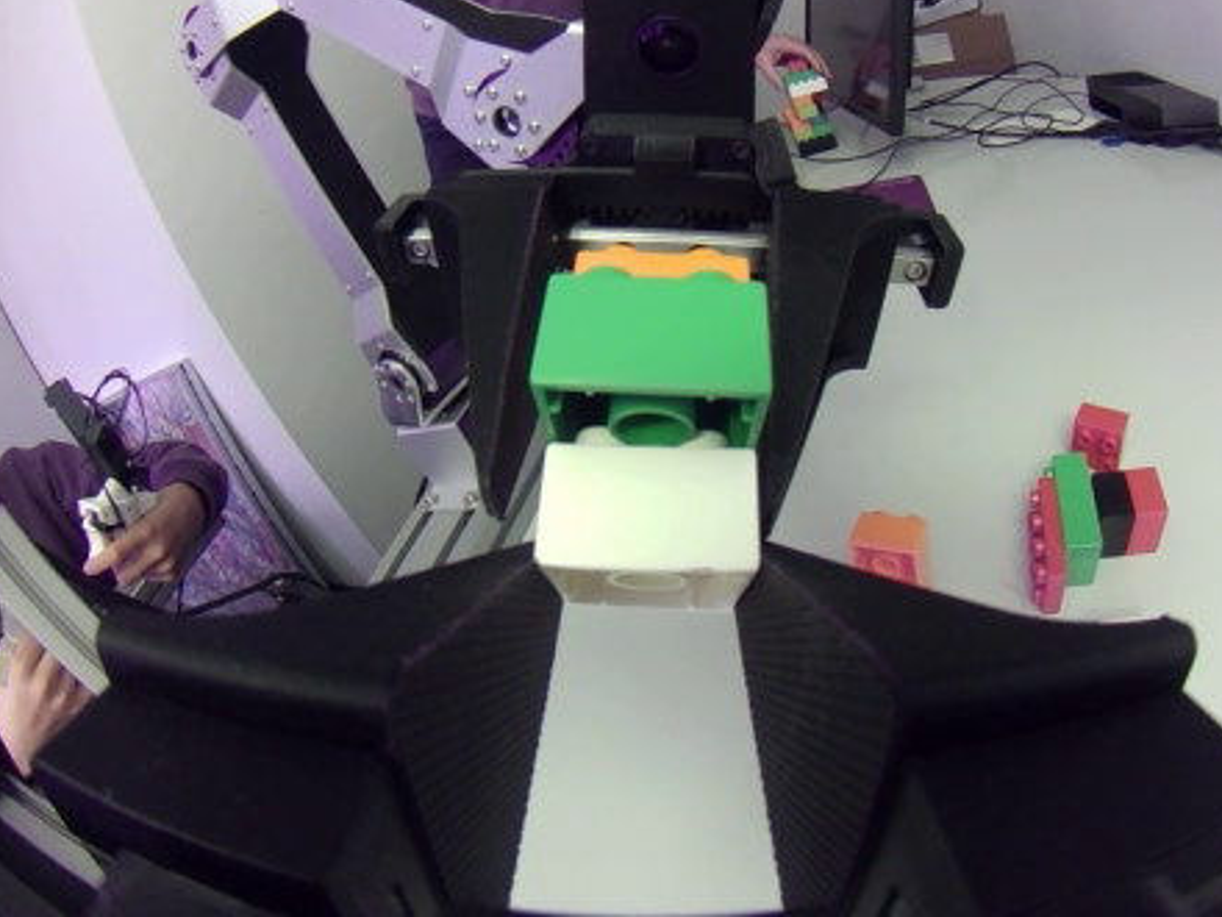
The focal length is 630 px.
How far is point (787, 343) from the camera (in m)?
0.12
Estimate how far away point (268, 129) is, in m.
0.31
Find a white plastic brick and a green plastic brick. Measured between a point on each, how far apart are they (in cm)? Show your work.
White plastic brick: at (645, 518), depth ≈ 9.6 cm
Green plastic brick: at (645, 359), depth ≈ 9.5 cm
Offset across the image ≈ 2.4 cm
Depth offset = 9.6 - 9.5 = 0.1 cm
Distance = √(offset across the image² + depth offset²) = √(2.4² + 0.1²) = 2.4 cm
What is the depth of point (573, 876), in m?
0.22
